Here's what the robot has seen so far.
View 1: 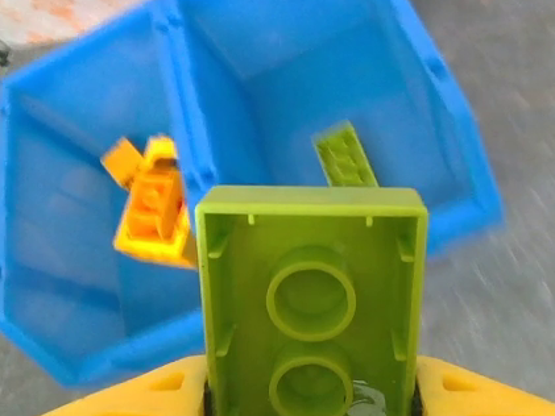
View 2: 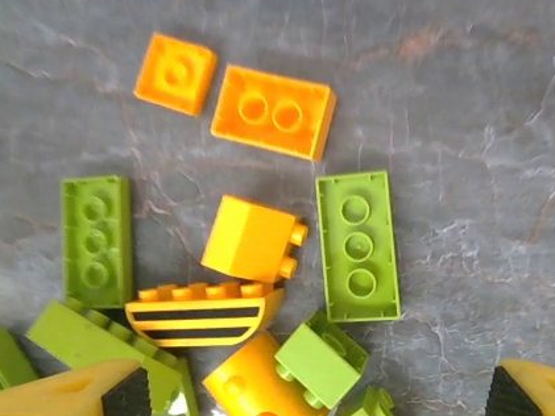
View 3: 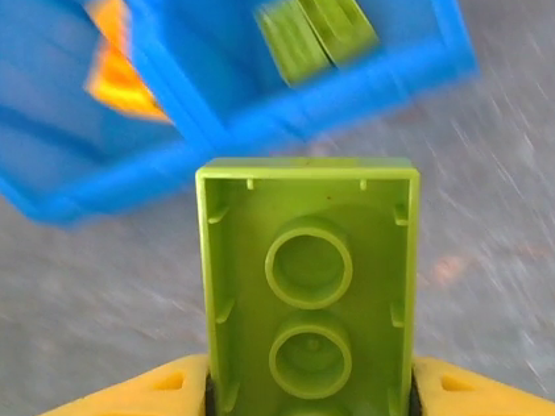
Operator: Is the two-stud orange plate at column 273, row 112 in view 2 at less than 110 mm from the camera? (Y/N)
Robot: N
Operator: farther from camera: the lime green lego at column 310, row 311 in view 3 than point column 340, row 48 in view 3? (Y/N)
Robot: N
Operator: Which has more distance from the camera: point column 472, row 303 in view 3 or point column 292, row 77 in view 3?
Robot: point column 292, row 77 in view 3
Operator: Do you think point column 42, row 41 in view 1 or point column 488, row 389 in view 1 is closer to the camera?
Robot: point column 488, row 389 in view 1
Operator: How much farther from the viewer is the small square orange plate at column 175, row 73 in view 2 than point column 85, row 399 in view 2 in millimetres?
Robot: about 174 mm
